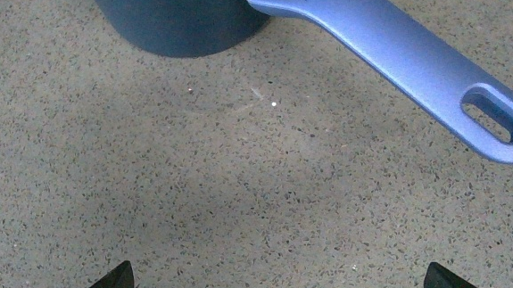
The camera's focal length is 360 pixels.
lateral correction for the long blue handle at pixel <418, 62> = Right.
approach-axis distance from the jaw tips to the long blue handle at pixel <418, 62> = 93mm.
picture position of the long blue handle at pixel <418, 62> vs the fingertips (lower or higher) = Higher.
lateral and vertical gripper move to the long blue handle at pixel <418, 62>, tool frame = 72mm to the right and 40mm up.
